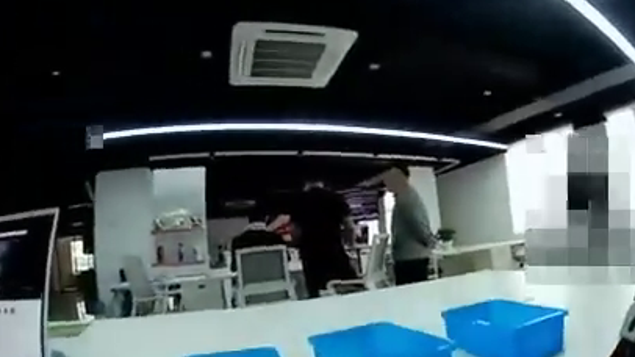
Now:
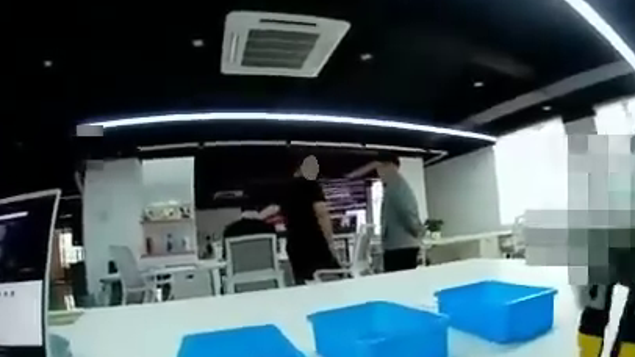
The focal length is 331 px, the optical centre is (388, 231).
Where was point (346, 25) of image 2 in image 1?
[353, 35]
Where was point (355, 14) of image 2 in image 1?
[362, 24]
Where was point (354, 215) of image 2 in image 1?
[365, 225]
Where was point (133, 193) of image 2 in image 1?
[144, 202]
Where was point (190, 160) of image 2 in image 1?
[201, 170]
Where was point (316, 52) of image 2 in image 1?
[324, 62]
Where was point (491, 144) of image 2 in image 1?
[503, 152]
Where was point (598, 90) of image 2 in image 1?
[607, 95]
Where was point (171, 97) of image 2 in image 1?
[180, 108]
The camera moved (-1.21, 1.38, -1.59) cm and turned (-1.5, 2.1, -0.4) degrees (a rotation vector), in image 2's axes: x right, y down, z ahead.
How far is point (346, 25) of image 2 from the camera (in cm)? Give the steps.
Same point in image 1: (353, 35)
Lens distortion: too large to triangulate
Depth by eye ≈ 211.2 cm
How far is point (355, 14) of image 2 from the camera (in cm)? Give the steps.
Same point in image 1: (362, 24)
Lens distortion: too large to triangulate
Depth by eye ≈ 216.5 cm
